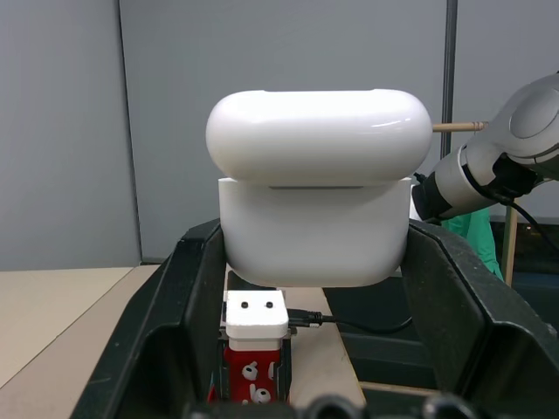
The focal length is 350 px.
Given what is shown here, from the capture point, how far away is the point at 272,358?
281 millimetres

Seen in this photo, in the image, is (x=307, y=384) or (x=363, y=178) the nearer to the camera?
(x=363, y=178)

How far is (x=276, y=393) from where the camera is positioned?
0.934ft

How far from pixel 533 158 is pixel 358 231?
0.264m

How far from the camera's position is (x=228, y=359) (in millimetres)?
283

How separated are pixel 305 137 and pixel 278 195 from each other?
0.020 meters

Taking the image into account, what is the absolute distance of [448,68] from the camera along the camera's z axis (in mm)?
1045

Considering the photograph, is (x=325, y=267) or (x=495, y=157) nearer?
(x=325, y=267)

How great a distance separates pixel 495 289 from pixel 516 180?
0.300 metres

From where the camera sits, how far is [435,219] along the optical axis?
0.379 metres

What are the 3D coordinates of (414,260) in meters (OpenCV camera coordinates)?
(0.035, 0.013, 0.090)

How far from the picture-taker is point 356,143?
71 mm

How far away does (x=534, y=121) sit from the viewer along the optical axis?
0.881 feet

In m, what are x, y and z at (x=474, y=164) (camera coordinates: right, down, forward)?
(0.186, -0.044, 0.326)

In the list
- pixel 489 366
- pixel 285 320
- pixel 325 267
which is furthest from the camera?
pixel 285 320

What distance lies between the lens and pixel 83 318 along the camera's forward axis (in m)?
0.477

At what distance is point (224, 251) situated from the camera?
3.80 inches

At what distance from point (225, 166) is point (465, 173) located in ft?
1.059

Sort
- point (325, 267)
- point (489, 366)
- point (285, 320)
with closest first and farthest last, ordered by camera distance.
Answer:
point (489, 366) → point (325, 267) → point (285, 320)

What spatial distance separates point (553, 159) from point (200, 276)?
301 millimetres

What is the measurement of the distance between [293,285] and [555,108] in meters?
0.280

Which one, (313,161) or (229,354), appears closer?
(313,161)

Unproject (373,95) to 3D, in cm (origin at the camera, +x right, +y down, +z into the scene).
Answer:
(2.0, -2.5, 7.4)
